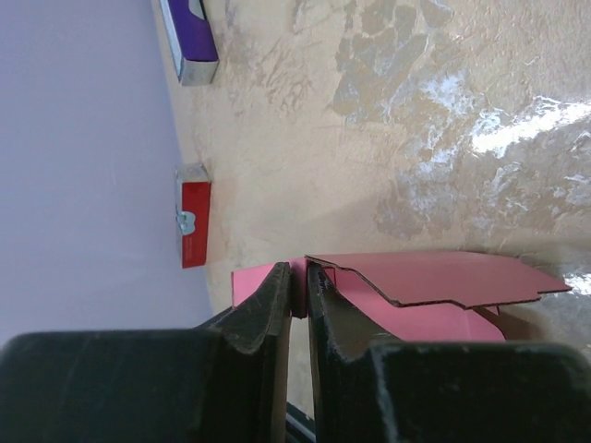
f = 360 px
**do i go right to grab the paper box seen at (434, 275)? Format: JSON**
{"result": true}

